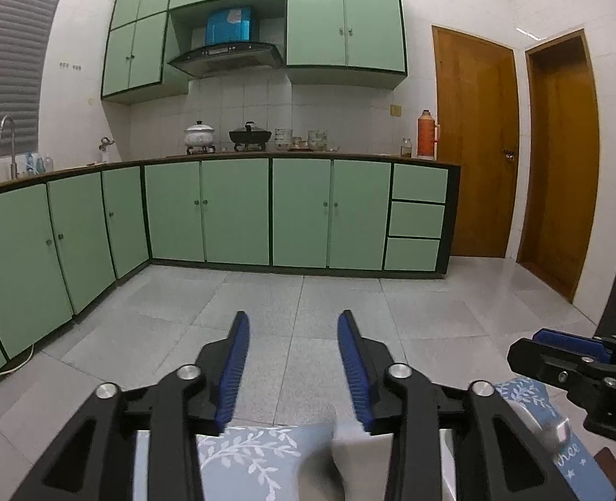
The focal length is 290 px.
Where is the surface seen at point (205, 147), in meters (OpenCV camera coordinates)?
(-0.727, -0.737, 1.849)

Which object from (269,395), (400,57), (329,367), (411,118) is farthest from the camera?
(411,118)

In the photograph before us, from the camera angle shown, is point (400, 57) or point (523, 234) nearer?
point (400, 57)

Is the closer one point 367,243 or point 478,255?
point 367,243

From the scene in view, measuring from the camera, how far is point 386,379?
0.075 m

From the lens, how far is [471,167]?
6.757 ft

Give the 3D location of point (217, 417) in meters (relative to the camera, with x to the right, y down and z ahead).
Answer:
(-0.023, 0.043, 0.062)

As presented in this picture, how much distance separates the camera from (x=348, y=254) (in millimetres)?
1797

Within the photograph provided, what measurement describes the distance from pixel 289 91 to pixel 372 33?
813 mm

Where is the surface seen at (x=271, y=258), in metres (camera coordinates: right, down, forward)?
(-0.236, 0.052, 1.841)

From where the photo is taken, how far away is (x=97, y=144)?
1.698m

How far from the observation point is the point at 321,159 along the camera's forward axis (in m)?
1.611

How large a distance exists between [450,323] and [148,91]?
2.613 meters

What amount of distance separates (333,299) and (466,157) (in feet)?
5.448

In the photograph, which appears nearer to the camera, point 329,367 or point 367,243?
point 329,367

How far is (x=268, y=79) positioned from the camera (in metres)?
1.931

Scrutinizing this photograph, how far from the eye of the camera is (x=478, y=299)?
1.545 metres

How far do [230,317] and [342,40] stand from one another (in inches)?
69.87

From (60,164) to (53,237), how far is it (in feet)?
2.794

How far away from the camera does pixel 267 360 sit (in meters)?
1.066

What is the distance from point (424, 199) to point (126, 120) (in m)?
2.555

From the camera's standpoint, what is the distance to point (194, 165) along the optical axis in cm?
166.3

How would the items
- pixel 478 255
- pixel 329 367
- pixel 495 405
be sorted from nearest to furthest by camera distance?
pixel 495 405
pixel 329 367
pixel 478 255
